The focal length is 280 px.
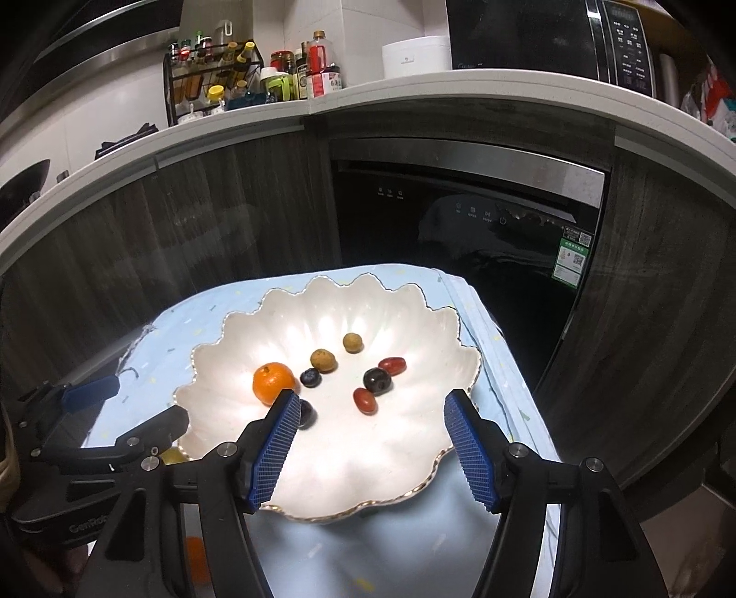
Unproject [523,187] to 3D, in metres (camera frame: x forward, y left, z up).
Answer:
(0.336, -0.219, 0.185)

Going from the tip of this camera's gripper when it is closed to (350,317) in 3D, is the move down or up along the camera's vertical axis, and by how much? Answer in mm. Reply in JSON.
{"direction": "up", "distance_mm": 35}

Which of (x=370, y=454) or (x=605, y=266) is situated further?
(x=605, y=266)

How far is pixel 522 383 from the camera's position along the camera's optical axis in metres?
0.27

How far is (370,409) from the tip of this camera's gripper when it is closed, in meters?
0.14

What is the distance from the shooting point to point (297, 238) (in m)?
0.72

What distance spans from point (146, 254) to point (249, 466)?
0.62 m

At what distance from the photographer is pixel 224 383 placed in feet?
0.91

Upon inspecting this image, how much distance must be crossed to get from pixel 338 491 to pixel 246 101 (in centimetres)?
81.4

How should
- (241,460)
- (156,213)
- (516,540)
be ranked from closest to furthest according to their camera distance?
(516,540)
(241,460)
(156,213)

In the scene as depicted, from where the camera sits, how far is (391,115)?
1.416 ft

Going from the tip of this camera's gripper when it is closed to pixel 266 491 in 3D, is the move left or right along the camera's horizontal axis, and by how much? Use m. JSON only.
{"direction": "left", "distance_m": 0.035}

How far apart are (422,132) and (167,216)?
1.755ft

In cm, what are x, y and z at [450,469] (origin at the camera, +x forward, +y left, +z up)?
(21.4, -6.9, -13.3)

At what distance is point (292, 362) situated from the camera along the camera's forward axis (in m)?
0.33

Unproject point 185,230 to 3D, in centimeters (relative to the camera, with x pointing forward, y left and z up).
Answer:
(50.4, 40.8, 18.9)

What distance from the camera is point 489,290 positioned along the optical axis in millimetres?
476

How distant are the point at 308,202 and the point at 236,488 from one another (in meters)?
0.73

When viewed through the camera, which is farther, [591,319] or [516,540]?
[591,319]

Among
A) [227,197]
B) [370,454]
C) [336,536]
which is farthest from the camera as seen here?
[227,197]

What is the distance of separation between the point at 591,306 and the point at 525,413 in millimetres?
221

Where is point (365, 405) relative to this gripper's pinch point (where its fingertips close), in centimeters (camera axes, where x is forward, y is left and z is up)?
(12.9, 0.6, -4.7)

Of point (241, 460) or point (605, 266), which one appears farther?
point (605, 266)

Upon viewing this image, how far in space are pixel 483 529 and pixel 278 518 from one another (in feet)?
0.55

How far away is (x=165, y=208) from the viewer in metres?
0.45

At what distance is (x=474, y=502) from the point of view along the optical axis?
185 mm

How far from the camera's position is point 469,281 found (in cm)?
50.3
